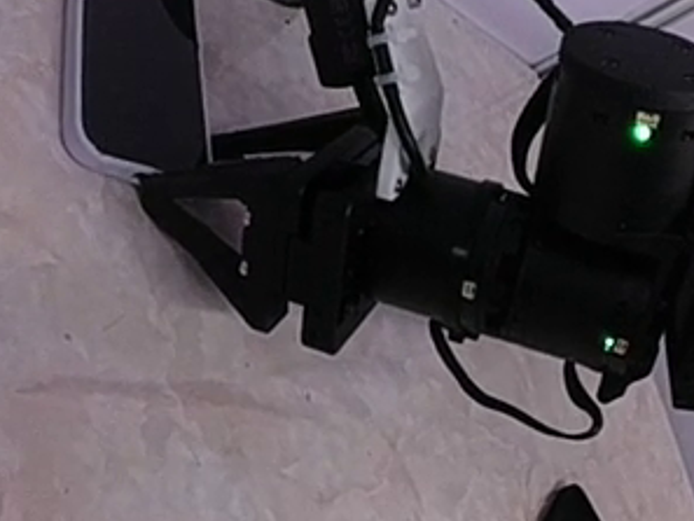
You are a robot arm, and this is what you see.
Prompt: In this picture, how far from the camera is the surface at x=92, y=160? Round it.
Response: 13 inches

Prompt: Does the surface at x=246, y=103 lie farther from the camera than the surface at x=597, y=297? Yes or no?
Response: yes

Prompt: The surface at x=209, y=426 or the surface at x=220, y=47: which one is farther away from the camera?
Response: the surface at x=220, y=47

Prompt: Estimate the camera's range to the surface at x=164, y=300. Round it.
Response: 13 inches

